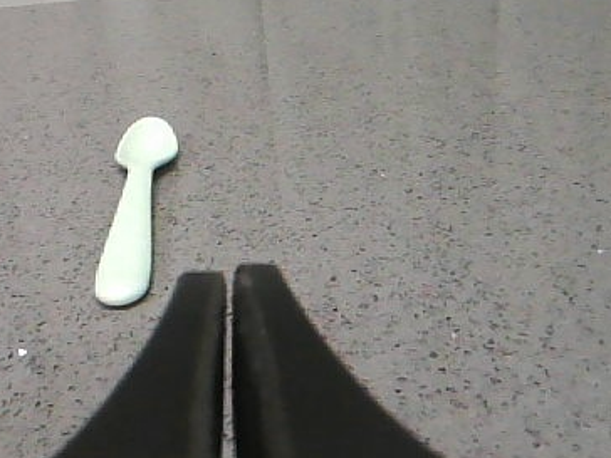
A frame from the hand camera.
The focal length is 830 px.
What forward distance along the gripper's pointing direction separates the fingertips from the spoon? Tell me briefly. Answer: I'd say 30.0 centimetres.
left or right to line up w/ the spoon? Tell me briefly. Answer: The spoon? left.
